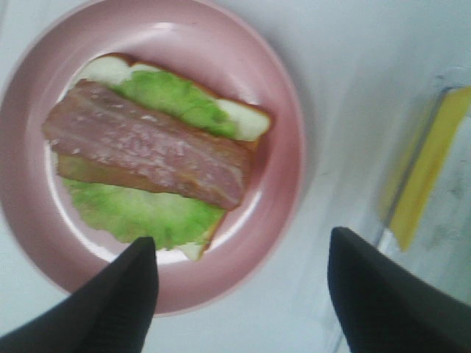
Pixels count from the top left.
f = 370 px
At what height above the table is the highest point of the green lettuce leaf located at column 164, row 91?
3.2 cm

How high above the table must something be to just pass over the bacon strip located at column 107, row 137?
4.0 cm

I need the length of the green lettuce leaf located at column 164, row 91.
6.7 cm

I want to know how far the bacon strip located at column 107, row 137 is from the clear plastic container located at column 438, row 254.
23.7 cm

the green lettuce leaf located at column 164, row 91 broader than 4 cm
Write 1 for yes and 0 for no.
0

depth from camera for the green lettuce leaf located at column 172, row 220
24.3 cm

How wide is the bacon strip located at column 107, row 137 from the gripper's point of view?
5.2 cm

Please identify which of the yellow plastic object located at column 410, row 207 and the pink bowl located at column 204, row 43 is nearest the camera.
the yellow plastic object

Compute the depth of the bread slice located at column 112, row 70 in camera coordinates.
23.9 cm

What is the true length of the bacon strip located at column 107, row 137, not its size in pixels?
13.4 cm

